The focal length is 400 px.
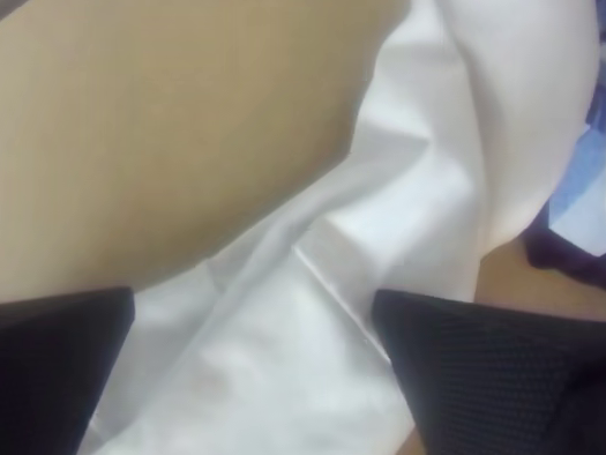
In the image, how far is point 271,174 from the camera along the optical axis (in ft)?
0.514

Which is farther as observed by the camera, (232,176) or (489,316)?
(232,176)

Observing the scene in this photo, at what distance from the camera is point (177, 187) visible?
6.29 inches

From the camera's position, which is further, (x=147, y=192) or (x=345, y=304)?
(x=147, y=192)

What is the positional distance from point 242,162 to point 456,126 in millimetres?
88

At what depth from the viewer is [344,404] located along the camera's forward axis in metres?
0.105

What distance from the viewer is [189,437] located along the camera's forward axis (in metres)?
0.115

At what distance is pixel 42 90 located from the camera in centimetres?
16.1

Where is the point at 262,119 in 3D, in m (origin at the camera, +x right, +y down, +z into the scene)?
(-0.016, -0.043, 0.155)

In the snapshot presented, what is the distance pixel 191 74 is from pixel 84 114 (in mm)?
56

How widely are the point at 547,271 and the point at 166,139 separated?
177mm

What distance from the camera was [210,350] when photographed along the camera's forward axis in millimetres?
113

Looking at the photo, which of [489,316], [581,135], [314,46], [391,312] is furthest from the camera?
[314,46]

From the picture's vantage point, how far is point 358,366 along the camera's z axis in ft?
0.339

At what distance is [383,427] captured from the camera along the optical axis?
10.2cm

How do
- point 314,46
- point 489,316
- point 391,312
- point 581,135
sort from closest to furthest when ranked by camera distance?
point 489,316 → point 391,312 → point 581,135 → point 314,46

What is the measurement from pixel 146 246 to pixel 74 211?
0.137 feet

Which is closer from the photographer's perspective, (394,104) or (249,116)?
(394,104)

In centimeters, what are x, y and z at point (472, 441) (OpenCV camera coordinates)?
(3.4, 4.2, 6.4)

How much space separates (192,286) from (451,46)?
13.1 cm

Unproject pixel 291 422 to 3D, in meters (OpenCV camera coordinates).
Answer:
(-0.002, 0.058, 0.109)

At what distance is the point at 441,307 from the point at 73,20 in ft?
0.671

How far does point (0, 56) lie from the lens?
161mm
